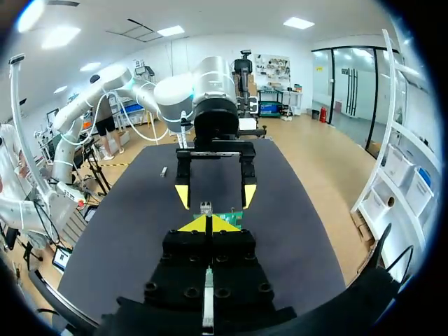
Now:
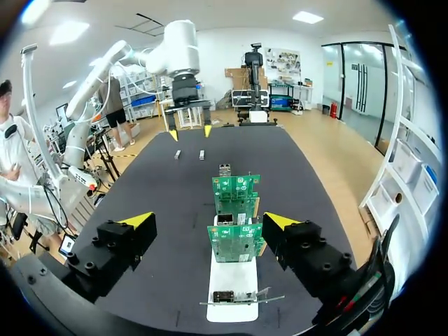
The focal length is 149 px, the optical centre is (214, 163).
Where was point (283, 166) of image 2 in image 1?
[270, 183]
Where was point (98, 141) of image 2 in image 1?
[86, 151]
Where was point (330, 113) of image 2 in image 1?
[319, 117]
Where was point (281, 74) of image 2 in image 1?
[270, 80]
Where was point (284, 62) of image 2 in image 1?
[274, 68]
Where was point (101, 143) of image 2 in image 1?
[90, 152]
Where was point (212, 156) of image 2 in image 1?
[198, 173]
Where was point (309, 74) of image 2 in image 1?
[298, 79]
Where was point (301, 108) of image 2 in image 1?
[290, 114]
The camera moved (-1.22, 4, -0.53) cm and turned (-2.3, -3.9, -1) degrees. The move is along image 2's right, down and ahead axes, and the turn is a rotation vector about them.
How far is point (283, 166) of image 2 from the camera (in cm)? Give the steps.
Match in image 1: (270, 183)
Lens distortion: too large to triangulate
Depth ≈ 43.3 cm
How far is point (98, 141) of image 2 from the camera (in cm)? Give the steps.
Match in image 1: (86, 151)
Lens distortion: too large to triangulate
Depth ≈ 114.7 cm
